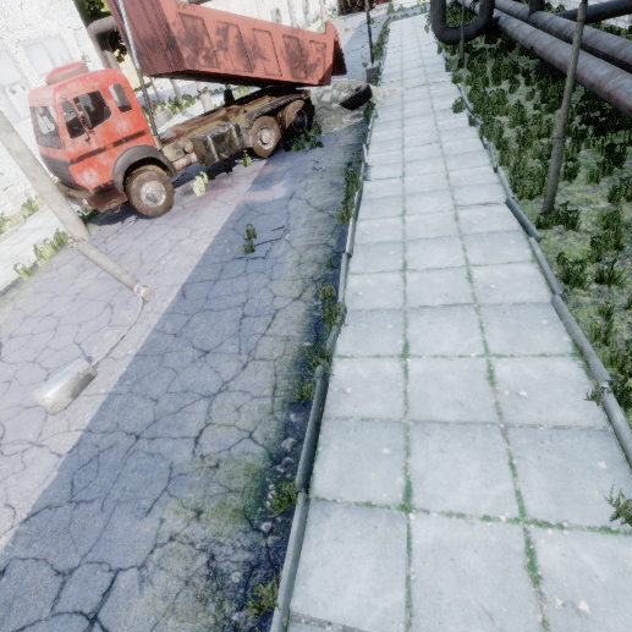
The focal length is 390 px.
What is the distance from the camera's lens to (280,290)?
7124 millimetres

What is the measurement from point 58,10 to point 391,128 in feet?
54.9

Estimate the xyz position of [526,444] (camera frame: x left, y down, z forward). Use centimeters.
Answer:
(-214, 131, 421)

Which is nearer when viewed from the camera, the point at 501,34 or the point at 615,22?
the point at 615,22

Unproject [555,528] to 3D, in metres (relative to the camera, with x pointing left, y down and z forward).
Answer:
(-2.07, 1.84, 3.61)

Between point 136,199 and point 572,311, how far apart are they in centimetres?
1028

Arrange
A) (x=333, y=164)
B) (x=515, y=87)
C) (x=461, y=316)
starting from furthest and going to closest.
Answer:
(x=515, y=87)
(x=333, y=164)
(x=461, y=316)

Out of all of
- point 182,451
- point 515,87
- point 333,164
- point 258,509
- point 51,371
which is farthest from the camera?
point 515,87

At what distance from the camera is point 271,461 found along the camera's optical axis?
4.57 meters

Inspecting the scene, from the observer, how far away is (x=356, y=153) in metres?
11.7

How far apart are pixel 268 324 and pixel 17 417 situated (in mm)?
4185

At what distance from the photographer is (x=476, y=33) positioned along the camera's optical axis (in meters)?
17.0

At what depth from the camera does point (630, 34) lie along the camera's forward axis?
50.0 feet

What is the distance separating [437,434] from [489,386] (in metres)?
0.92

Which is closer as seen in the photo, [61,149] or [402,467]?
[402,467]

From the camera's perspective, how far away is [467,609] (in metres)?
3.29

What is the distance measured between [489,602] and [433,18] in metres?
20.7

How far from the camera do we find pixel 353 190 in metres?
9.40

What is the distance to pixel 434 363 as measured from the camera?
5205mm

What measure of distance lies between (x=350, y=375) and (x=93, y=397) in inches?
157

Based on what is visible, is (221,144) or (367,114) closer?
(221,144)

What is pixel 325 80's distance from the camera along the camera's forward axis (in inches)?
525

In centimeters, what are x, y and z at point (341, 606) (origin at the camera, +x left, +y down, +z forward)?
(-20, 245, 341)
